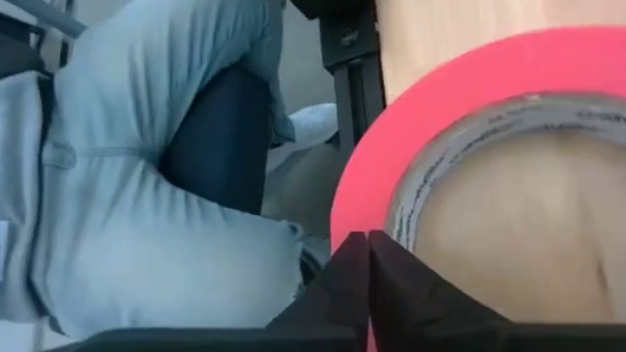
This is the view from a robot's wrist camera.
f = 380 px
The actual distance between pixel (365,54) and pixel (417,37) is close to 0.020 m.
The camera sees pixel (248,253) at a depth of 0.435 m.
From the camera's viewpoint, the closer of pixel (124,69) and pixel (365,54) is pixel (365,54).
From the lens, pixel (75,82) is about 0.551 m away.
